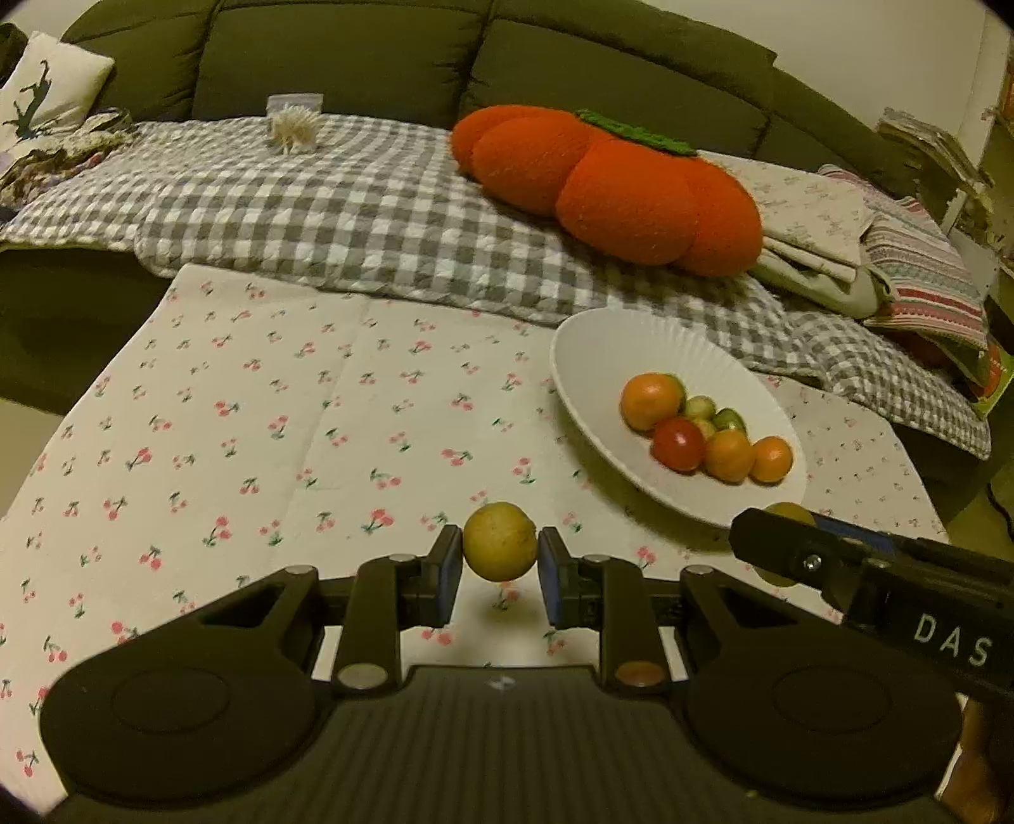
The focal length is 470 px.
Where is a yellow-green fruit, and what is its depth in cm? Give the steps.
Position in the image: (498, 542)
Endpoints: (500, 502), (500, 581)
Span in the image = 581 − 502 = 79 px
Physical span ≈ 2.5 cm
Distance = focal length × physical span / span in the image = 470 × 2.5 / 79 = 14.9 cm
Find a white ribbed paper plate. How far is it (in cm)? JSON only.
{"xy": [600, 347], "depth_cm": 34.0}
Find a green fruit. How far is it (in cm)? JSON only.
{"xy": [698, 407], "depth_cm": 32.7}
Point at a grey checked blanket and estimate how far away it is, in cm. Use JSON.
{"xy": [378, 213], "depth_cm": 36.8}
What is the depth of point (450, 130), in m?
0.739
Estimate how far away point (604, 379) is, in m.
0.330
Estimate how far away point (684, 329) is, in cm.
37.7
